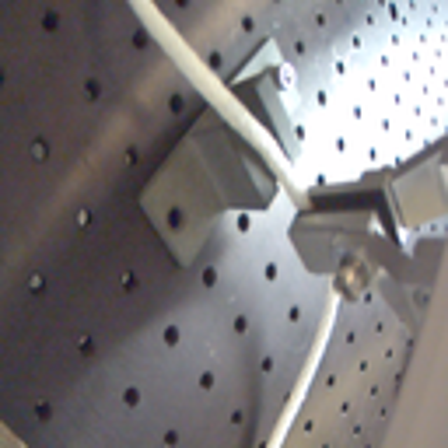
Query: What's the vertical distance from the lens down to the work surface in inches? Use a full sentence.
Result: The camera is 5.1 inches above the work surface.
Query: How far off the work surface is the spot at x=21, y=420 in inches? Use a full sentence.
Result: The spot at x=21, y=420 is 0.0 inches above the work surface.
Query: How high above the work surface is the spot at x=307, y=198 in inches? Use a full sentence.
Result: The spot at x=307, y=198 is 1.5 inches above the work surface.
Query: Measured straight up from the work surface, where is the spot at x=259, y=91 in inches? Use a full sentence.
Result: Relative to the work surface, the height of the spot at x=259, y=91 is 1.1 inches.
